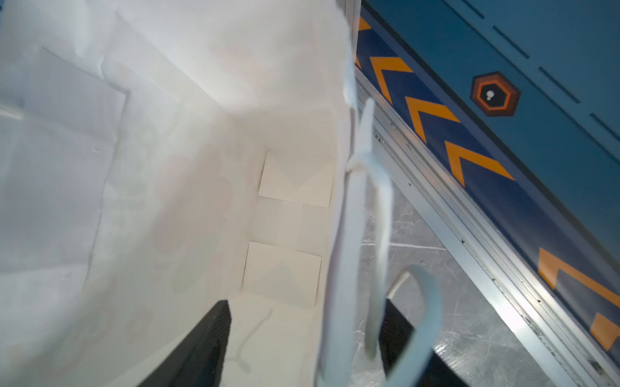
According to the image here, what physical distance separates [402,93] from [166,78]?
1.002ft

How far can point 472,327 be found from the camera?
0.27m

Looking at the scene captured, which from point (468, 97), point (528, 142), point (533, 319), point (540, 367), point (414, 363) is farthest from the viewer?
point (533, 319)

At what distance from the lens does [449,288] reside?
0.28 meters

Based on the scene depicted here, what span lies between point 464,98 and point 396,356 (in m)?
0.26

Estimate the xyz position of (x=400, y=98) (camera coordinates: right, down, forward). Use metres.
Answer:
(0.152, -0.129, 0.337)

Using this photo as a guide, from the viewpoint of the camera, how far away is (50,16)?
0.10 metres

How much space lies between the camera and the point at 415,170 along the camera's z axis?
0.32m

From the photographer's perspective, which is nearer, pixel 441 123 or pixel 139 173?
pixel 139 173

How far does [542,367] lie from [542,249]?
0.13 meters

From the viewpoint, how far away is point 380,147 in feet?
1.07

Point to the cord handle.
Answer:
(378, 214)

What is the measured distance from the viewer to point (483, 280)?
280 mm

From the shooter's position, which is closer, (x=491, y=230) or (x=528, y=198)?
(x=528, y=198)

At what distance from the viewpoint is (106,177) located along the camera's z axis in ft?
0.44

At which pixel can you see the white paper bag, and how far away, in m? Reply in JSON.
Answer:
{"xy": [134, 168], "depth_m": 0.150}

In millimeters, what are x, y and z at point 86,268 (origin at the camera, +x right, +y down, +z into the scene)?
(-130, 45, 130)

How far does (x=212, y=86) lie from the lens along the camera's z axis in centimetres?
18.2

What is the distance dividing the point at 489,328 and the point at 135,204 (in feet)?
1.30
